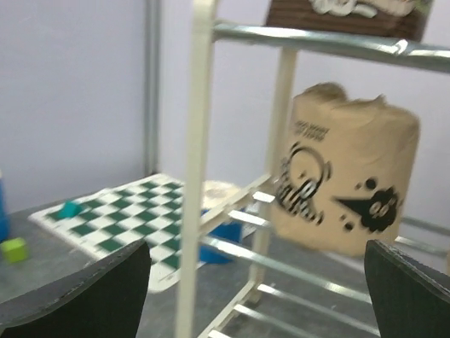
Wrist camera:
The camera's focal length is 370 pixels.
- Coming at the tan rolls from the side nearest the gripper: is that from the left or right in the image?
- Left
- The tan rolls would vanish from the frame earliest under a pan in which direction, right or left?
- Left
